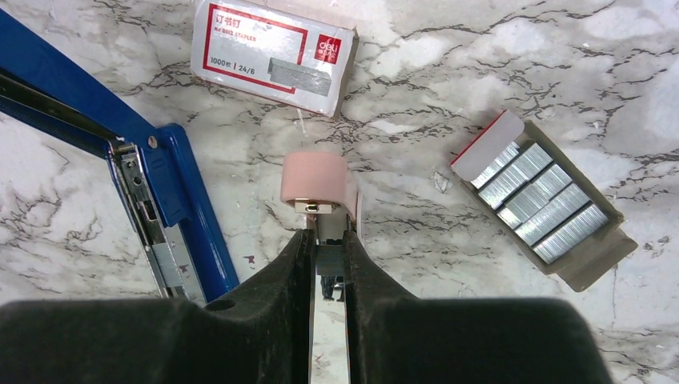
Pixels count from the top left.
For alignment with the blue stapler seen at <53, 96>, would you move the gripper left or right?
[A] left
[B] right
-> [A] left
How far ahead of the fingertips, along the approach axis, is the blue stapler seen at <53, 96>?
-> 0.8 in
